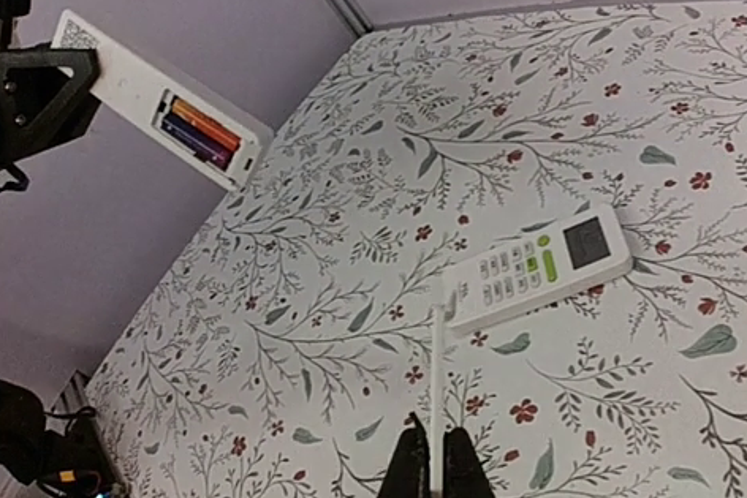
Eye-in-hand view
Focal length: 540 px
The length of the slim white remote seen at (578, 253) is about 12.9 cm.
